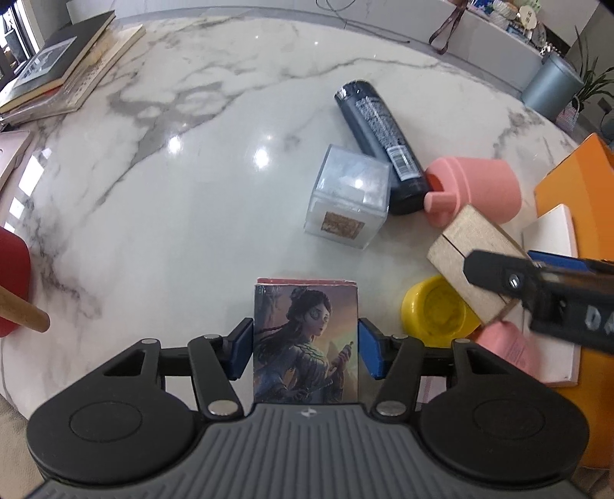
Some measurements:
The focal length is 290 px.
the picture card box at pixel (306, 342) depth	127mm.
the pink cup at pixel (472, 184) range from camera	172mm.
the marble table at pixel (173, 200) behind the spot at pixel (463, 376) (depth)	134mm.
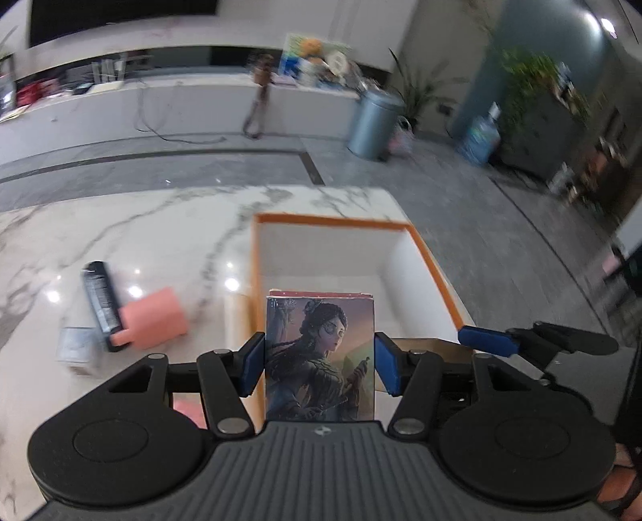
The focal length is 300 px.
the illustrated card box at pixel (319, 360) depth	124mm.
the pink box at pixel (154, 316) range from camera	278mm.
the spot at pixel (168, 31) behind the tabletop at pixel (160, 225) (depth)	655mm.
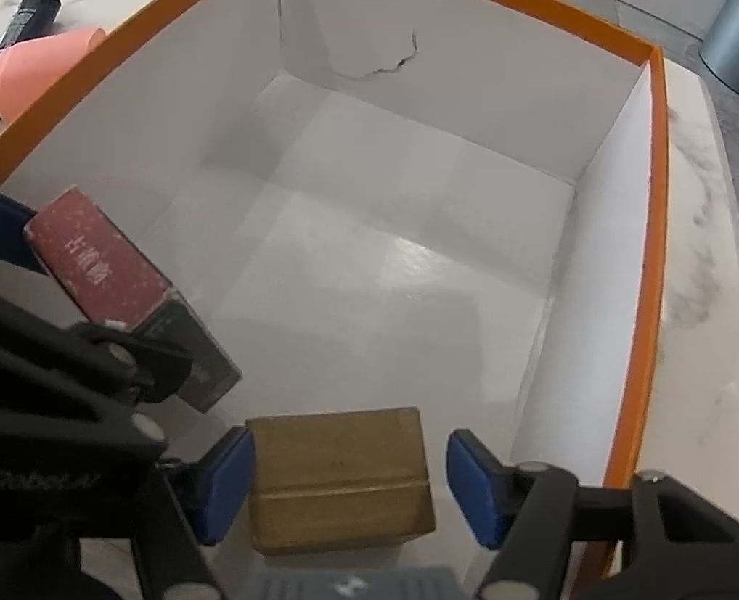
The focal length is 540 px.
the spot at pixel (276, 374) depth	236mm.
the brown carton at pixel (339, 488) range from camera	157mm.
the spot at pixel (547, 168) behind the spot at pixel (281, 581) (depth)	249mm.
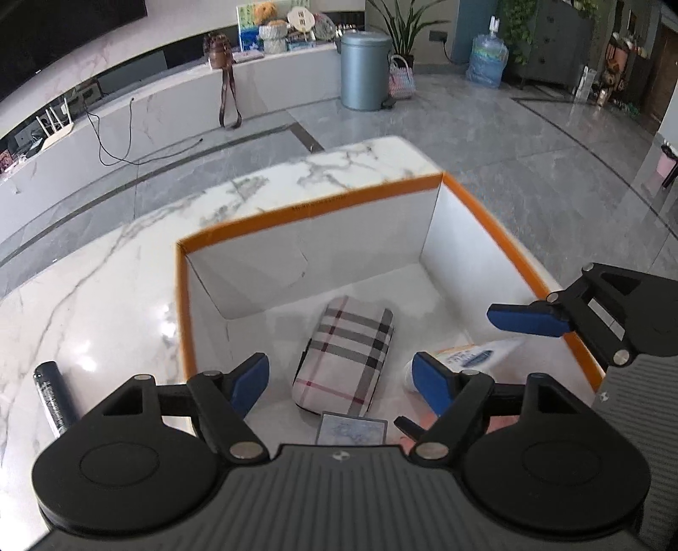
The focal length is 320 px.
the small printed card at pixel (351, 428) depth	188mm.
the grey bin at pixel (364, 70) range from camera	1229mm.
the spot at pixel (461, 124) behind the marble table at pixel (106, 276) (depth)	1036mm.
